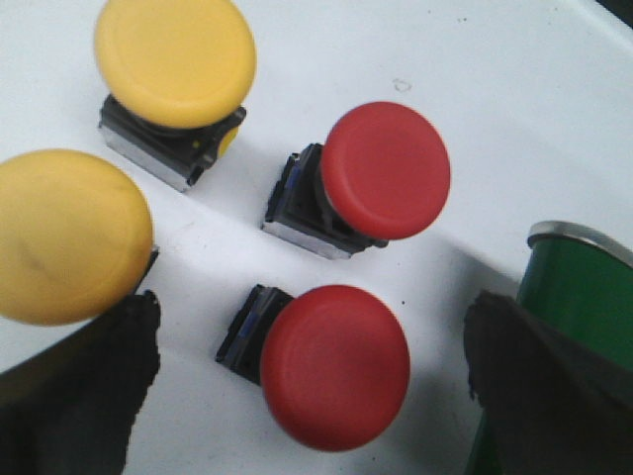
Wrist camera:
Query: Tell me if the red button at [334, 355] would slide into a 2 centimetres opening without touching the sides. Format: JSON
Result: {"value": false}
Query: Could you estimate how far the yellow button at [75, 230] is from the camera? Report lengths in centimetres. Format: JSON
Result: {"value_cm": 10}
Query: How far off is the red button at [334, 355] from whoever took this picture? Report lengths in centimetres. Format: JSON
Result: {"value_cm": 12}
